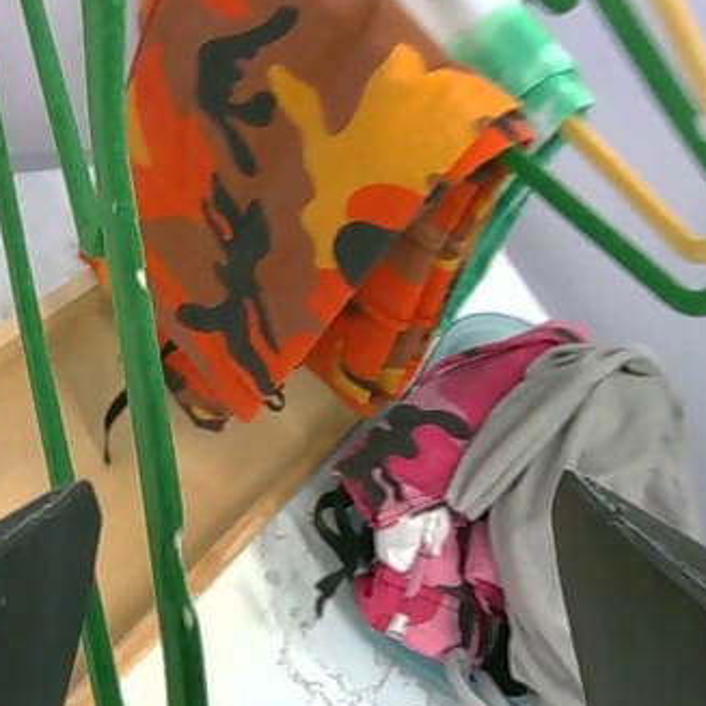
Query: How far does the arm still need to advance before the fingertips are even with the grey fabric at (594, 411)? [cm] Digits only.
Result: 25.8
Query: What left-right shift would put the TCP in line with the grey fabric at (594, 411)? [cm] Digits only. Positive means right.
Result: 17.1
